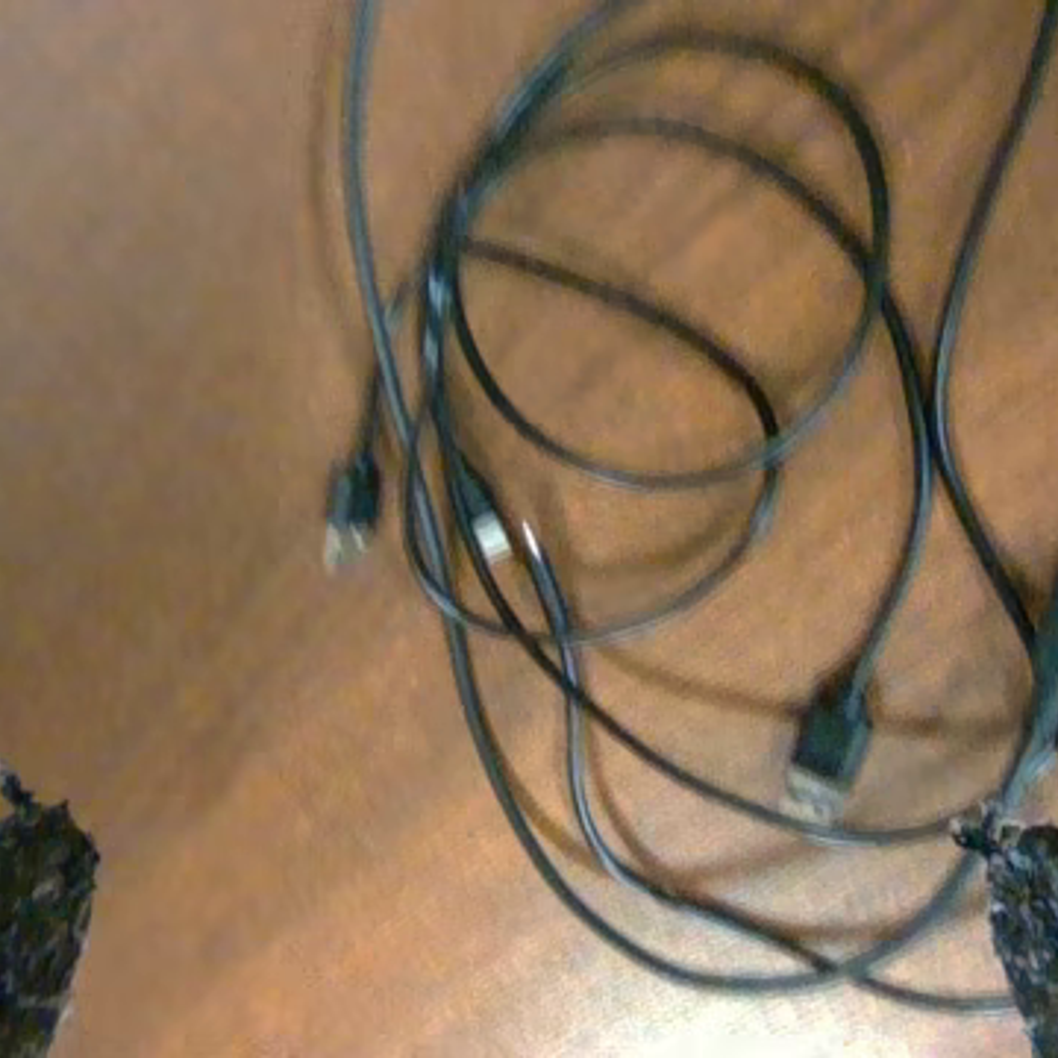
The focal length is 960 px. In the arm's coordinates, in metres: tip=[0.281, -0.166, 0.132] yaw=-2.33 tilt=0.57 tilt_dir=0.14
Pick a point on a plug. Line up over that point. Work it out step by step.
Plug: pixel (833, 730)
Spot straight below the gripper: (831, 622)
Error right in the image: about 0.002 m
Error up in the image: about -0.023 m
Image right, in the arm's axes = (cos(yaw), sin(yaw)) = (cos(-2.33), sin(-2.33)) = (-0.688, -0.725)
Image up, in the arm's axes = (-sin(yaw), cos(yaw)) = (0.725, -0.688)
Move = error right * image right + error up * image up = 0.002 * (-0.688, -0.725) + (-0.023) * (0.725, -0.688) = (-0.018, 0.014) m
New position = tip + move = (0.281, -0.166) + (-0.018, 0.014) = (0.263, -0.152) m
Length of the move = sqrt((-0.018)^2 + 0.014^2) = 0.023 m
Lined up before the move (within 0.02 m)? 0.023 >= 0.02, so no
